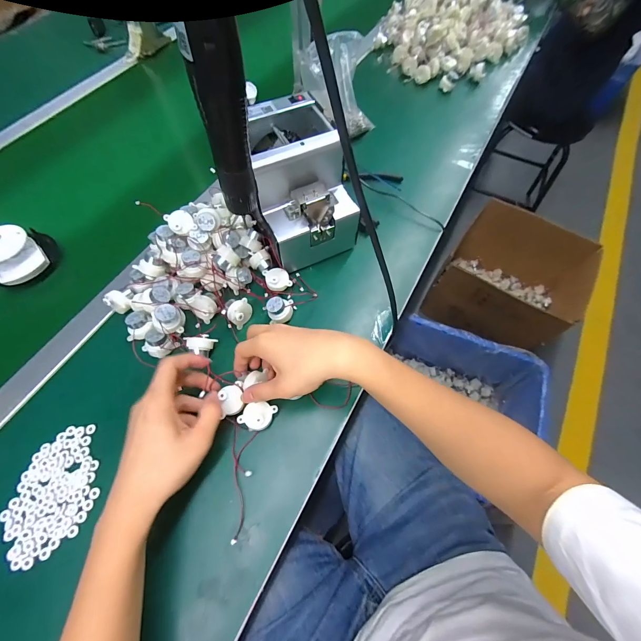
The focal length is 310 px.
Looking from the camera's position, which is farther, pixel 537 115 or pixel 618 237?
pixel 618 237

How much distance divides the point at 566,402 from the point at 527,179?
3.335 ft

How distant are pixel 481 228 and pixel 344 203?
1.038 metres

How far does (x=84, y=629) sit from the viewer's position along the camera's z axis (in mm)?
230

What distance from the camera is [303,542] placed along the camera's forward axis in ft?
1.651

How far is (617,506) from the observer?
0.250 m

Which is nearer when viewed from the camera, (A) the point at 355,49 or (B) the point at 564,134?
(A) the point at 355,49

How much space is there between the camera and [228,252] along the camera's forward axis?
0.419 meters

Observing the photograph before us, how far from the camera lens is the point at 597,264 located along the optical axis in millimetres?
974

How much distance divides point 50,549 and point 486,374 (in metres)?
1.042

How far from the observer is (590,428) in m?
1.123

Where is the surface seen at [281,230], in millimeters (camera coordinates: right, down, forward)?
(-51, -116, 402)

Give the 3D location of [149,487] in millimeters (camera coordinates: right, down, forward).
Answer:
(-146, 143, 266)

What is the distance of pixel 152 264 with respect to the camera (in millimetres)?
418

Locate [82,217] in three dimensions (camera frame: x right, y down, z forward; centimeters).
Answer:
(-50.5, -21.8, 66.0)

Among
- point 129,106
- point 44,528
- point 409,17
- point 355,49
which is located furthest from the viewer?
point 409,17

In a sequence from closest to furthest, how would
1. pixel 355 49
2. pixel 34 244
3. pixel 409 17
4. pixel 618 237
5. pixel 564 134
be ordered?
pixel 34 244 → pixel 355 49 → pixel 409 17 → pixel 564 134 → pixel 618 237

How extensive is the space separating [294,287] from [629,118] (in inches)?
103.35

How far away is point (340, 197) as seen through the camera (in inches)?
16.96

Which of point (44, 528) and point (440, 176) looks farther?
point (440, 176)

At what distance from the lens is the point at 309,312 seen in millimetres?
447

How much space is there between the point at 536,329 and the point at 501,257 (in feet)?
1.440

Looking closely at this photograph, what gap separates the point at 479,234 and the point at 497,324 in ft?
1.512
